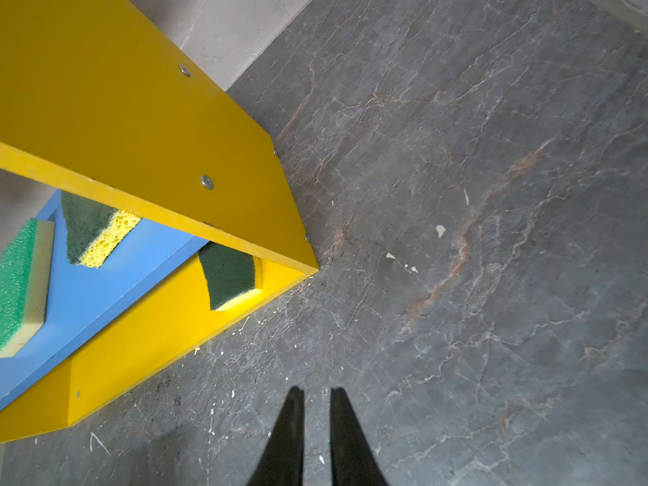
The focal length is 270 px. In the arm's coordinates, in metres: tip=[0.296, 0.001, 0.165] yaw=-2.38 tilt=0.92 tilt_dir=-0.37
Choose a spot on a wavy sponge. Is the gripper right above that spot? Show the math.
Wavy sponge: pixel (18, 306)
Spot straight below the gripper: (407, 366)
Error right in the image ≈ -0.300 m
Error up in the image ≈ 0.049 m
Image right, in the arm's axes = (cos(yaw), sin(yaw)) = (cos(-2.38), sin(-2.38)) = (-0.724, -0.690)
Image up, in the arm's axes = (-sin(yaw), cos(yaw)) = (0.690, -0.724)
Move = error right × image right + error up × image up = -0.300 × (-0.724, -0.690) + 0.049 × (0.690, -0.724) = (0.251, 0.172) m
New position = tip + move = (0.296, 0.001) + (0.251, 0.172) = (0.547, 0.173) m
Distance to move = √(0.251² + 0.172²) = 0.304 m
Lined up (within 0.02 m)? 0.304 ≥ 0.02, so no
